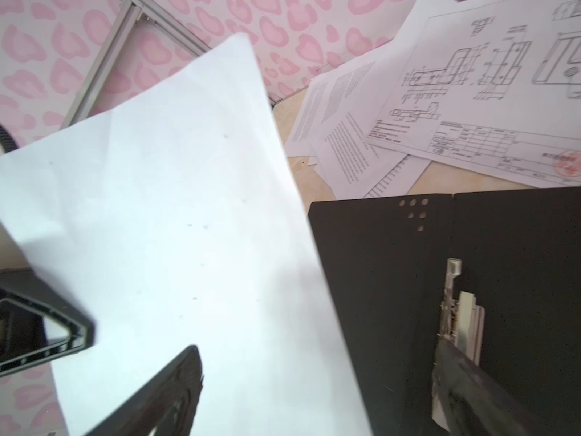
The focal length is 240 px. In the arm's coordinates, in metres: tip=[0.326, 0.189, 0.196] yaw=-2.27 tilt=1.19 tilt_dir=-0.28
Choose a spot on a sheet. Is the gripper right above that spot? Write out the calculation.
Sheet: pixel (148, 206)
Where the gripper would land: (472, 365)
Gap right in the picture ≈ -0.087 m
Gap up in the picture ≈ 0.081 m
Picture right, in the arm's axes = (cos(yaw), sin(yaw)) = (cos(-2.27), sin(-2.27)) = (-0.644, -0.765)
Picture up, in the arm's axes = (-sin(yaw), cos(yaw)) = (0.765, -0.644)
Move = gap right * picture right + gap up * picture up = -0.087 * (-0.644, -0.765) + 0.081 * (0.765, -0.644) = (0.118, 0.014) m
Target = tip + move = (0.326, 0.189) + (0.118, 0.014) = (0.444, 0.203) m
Length of the move = sqrt(0.118^2 + 0.014^2) = 0.119 m
Lined up (within 0.02 m)? 0.119 >= 0.02, so no
